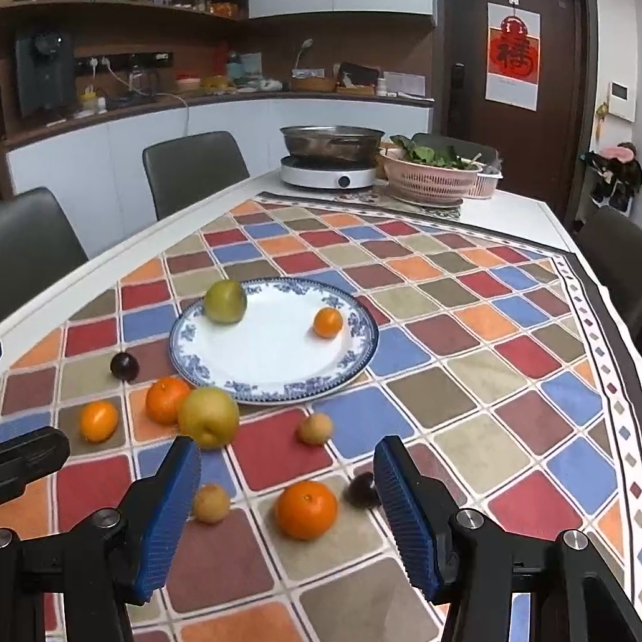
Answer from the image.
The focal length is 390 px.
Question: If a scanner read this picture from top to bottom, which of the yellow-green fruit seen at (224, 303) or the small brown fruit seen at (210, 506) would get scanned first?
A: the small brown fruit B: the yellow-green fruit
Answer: B

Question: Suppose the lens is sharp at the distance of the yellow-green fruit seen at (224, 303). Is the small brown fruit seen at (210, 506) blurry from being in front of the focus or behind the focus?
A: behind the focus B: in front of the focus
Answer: B

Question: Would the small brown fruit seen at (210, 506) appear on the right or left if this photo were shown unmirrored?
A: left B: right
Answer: A

